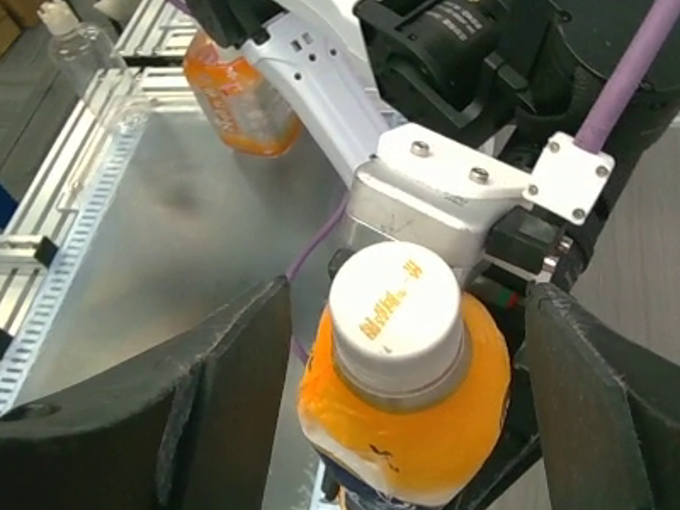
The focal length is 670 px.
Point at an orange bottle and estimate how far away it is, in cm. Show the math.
Position in the image: (250, 114)
Opposite edges: (189, 50), (284, 152)
Size in pixels = √((284 − 189)² + (152 − 50)²) = 139 px
Real size ≈ 15.8 cm
Depth = focal length × real size ÷ size in pixels = 670 × 15.8 ÷ 139 = 76.2 cm
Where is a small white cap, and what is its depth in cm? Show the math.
Position in the image: (393, 298)
Opposite edges: (389, 241), (405, 397)
Size in pixels = √((405 − 389)² + (397 − 241)²) = 157 px
Real size ≈ 3.5 cm
Depth = focal length × real size ÷ size in pixels = 670 × 3.5 ÷ 157 = 14.9 cm
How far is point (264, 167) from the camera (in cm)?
81.2
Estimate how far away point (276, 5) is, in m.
0.48
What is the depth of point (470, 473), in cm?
17.6
